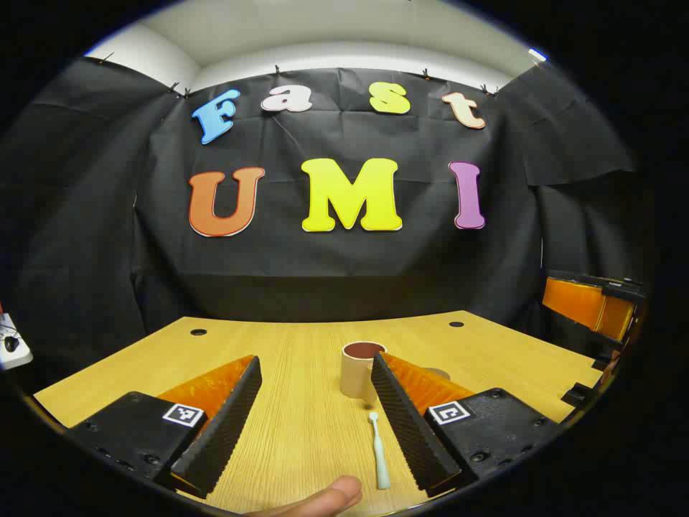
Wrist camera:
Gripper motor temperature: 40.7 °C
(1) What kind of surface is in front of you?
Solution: A light wooden tabletop
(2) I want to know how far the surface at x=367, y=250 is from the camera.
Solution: 72.3 centimeters.
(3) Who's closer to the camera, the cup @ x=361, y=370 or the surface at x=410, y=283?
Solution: The cup @ x=361, y=370.
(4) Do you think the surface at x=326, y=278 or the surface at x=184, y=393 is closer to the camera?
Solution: The surface at x=184, y=393.
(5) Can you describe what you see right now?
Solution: Between my two gripper fingers I see a wooden table with a pinkish cup, a pale toothbrush and part of a person's hand, in front of a black curtain with colorful letters spelling "Fast UMI".
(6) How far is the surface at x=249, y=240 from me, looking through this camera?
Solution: 67.6 centimeters.
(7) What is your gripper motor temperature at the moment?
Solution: 40.7 °C
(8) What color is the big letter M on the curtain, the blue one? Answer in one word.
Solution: Yellow
